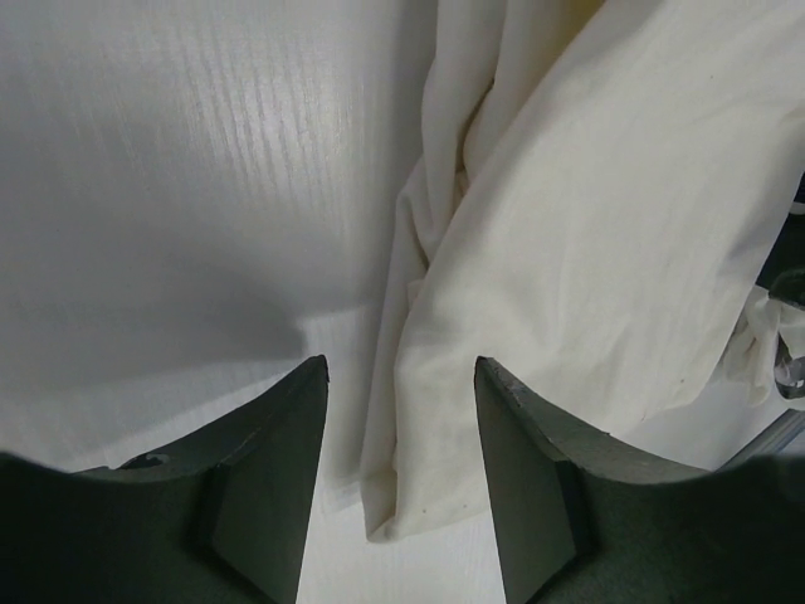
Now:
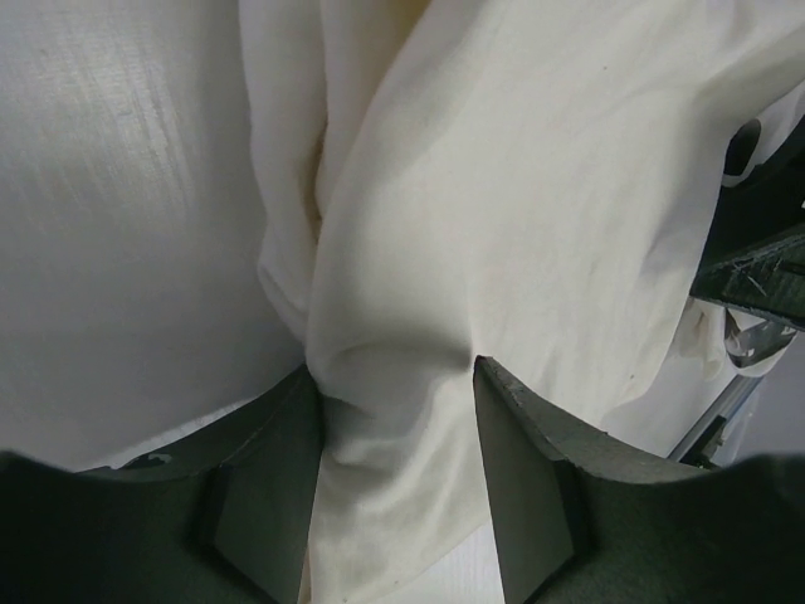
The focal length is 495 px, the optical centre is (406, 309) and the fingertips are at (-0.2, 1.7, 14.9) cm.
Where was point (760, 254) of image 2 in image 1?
out of view
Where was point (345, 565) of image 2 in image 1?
[427, 482]
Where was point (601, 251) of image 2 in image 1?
[678, 247]
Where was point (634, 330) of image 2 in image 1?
[694, 330]
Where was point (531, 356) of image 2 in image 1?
[606, 330]
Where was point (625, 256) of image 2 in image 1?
[694, 256]
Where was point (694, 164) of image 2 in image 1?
[770, 184]
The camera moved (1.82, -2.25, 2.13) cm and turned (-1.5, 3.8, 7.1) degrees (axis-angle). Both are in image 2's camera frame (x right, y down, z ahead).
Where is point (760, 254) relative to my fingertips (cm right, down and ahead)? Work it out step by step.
Same point in image 1: out of view, so can't triangulate
Estimated depth ≈ 20.8 cm
Right of the camera ≈ 15.1 cm
Down from the camera ≈ -2.3 cm
Offset = (right, down, depth) - fingertips = (15.1, -2.3, 20.8) - (-0.2, 1.7, 14.9) = (15.3, -4.0, 5.9) cm
Is that point where the fingertips would close? no
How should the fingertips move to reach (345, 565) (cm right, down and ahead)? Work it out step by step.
Same point in image 1: (427, 482)
Lens distortion: small
Without the rotation = (427, 482) rotated by (1.5, -3.8, -7.1) degrees = (414, 465)
Shift in y = 465 - 565 = -100 px
Pixels from centre = 465 - 309 = 156 px
Depth = (focal length · move down - pixels from centre · move ahead) / shift = (495 · (-2.25) - 156 · 2.13) / (-100) = (-1113.75 - 332.28) / (-100) = -1446.03 / (-100) = 14.5 cm
Right of the camera = (x - centre x) · depth / focal length = (345 - 406) · 14.5 / 495 = -1.8 cm
Down from the camera = (y - centre y) · depth / focal length = (565 - 309) · 14.5 / 495 = 7.5 cm
Offset = (right, down, depth) - fingertips = (-1.8, 7.5, 14.5) - (-0.2, 1.7, 14.9) = (-1.6, 5.8, -0.4) cm
Is that point where the fingertips would close? no
